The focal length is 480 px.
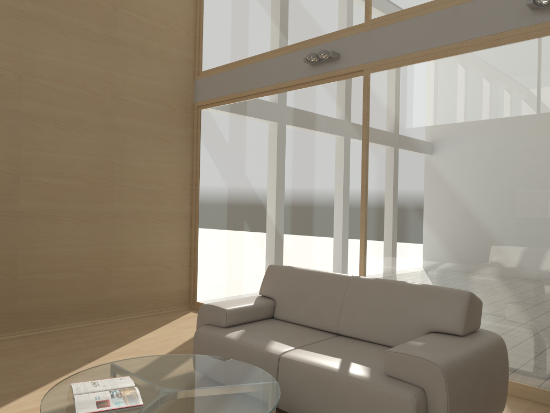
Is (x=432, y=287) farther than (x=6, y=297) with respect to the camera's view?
No

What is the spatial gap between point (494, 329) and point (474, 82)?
191 cm

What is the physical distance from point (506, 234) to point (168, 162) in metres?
4.00

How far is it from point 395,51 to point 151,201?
331 cm

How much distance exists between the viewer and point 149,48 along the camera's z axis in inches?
228

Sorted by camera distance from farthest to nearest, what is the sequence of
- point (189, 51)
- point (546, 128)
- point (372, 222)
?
point (189, 51), point (372, 222), point (546, 128)

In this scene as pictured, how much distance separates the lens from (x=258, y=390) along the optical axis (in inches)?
98.8

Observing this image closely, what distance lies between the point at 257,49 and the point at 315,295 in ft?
10.3

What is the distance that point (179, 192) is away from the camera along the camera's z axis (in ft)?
20.1

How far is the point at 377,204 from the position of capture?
14.2 ft

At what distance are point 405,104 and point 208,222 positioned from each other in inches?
117

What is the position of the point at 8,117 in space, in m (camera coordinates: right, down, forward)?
(-2.61, -0.87, 4.68)

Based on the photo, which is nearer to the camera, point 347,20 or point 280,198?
point 347,20

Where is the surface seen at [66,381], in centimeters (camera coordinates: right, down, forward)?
(-113, 95, 258)

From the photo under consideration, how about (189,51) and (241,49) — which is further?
(189,51)

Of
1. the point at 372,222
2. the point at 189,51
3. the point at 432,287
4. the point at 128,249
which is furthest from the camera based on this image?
the point at 189,51

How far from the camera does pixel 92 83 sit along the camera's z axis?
17.3 ft

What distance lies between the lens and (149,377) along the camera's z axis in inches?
105

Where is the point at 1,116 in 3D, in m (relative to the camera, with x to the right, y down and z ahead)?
(-2.66, -0.87, 4.63)

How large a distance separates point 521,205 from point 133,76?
4368 mm

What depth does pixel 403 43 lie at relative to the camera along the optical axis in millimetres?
4173

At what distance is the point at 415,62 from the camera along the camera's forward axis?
409 centimetres

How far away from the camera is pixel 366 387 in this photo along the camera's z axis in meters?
2.55
